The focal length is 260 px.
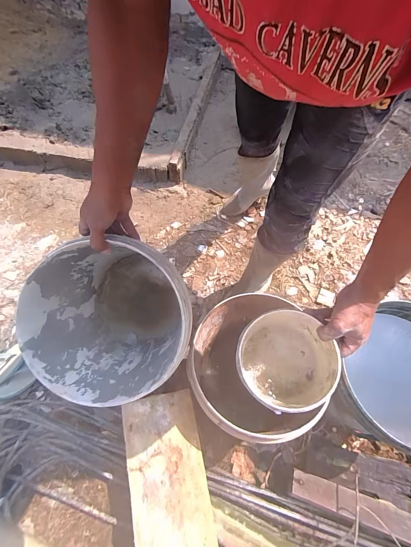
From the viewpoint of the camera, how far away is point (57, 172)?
142.4 centimetres

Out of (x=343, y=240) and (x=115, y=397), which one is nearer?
(x=115, y=397)

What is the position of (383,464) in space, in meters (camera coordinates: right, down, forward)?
(0.484, 0.522, 0.730)

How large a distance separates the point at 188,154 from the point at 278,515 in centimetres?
156.5

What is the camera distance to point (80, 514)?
0.695 meters

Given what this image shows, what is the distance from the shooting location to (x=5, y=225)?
1.248 meters

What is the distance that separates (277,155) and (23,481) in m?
1.336

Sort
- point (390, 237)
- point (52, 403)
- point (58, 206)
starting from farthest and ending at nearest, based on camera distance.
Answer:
point (58, 206) → point (52, 403) → point (390, 237)

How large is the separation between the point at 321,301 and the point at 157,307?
2.104 ft

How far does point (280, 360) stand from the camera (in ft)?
2.034

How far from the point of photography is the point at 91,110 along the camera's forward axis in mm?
1700

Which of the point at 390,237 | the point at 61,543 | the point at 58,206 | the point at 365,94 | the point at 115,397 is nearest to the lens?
the point at 365,94

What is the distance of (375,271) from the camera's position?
0.418 metres

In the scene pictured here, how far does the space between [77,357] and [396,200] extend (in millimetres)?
661

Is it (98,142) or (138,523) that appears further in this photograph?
(138,523)

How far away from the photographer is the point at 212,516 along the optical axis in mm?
566

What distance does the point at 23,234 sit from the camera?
1225mm

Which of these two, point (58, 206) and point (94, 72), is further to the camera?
point (58, 206)

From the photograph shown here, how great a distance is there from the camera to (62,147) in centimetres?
137.1

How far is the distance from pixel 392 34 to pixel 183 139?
129.6 centimetres

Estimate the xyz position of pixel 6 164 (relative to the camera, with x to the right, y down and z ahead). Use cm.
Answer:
(-108.2, -59.1, 141.8)

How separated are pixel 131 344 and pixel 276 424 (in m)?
0.478

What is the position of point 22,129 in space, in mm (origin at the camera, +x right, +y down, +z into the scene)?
(-1029, -813, 1472)
